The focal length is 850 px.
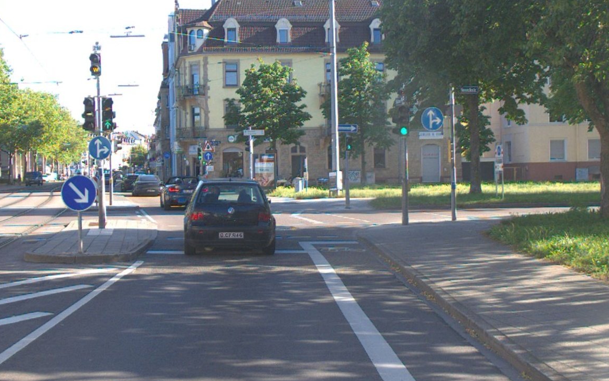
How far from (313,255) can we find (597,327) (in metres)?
8.19

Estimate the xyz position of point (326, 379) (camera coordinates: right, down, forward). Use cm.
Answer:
(16, 136, 644)

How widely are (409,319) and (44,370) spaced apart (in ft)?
13.5

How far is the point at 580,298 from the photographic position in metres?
9.48

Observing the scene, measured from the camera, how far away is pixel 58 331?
318 inches

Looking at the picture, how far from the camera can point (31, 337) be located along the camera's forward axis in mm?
7792

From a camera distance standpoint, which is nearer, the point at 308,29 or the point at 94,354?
the point at 94,354

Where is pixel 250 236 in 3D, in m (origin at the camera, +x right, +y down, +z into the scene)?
(-0.95, 0.76, 14.84)

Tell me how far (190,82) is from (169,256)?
199ft

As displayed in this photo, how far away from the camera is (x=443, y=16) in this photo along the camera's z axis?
20042 mm

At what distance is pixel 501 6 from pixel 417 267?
5.65 metres

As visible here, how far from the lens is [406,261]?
13643 millimetres

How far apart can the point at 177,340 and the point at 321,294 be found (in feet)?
10.8

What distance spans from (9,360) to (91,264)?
285 inches

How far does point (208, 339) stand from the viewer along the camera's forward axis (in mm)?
7847

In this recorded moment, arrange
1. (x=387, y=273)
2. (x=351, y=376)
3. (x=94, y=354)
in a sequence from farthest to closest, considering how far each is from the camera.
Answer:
1. (x=387, y=273)
2. (x=94, y=354)
3. (x=351, y=376)

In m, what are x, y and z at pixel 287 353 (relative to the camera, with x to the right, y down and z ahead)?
(-0.14, 1.33, 7.30)

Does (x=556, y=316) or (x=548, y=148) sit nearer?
(x=556, y=316)

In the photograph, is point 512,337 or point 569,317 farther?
point 569,317

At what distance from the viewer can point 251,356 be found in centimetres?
710

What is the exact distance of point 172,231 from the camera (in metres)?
21.3

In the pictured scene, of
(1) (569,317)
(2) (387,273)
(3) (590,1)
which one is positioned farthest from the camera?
(2) (387,273)

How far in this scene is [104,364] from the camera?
6750 millimetres
